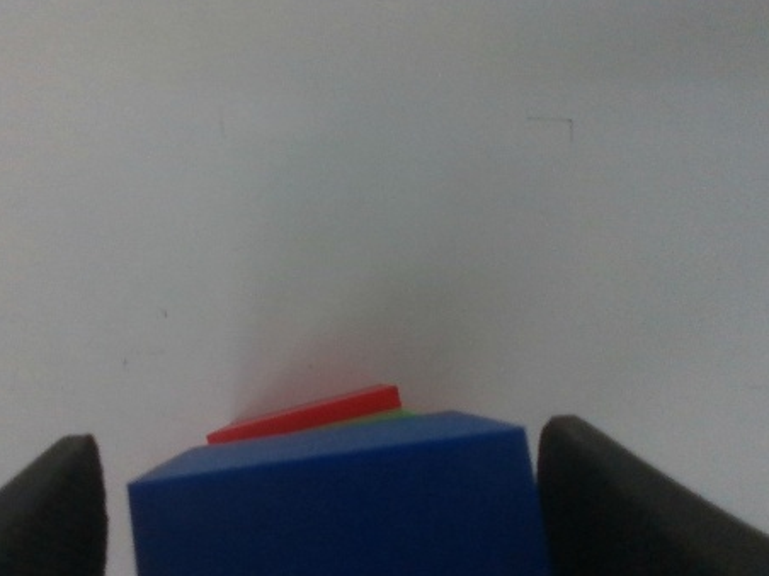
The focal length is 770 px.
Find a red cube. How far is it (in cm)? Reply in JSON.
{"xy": [307, 413], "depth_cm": 24.1}
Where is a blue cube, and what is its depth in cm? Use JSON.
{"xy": [332, 508], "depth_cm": 9.4}
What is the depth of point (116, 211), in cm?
25.4
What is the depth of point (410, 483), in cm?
9.3
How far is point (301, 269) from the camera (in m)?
0.253
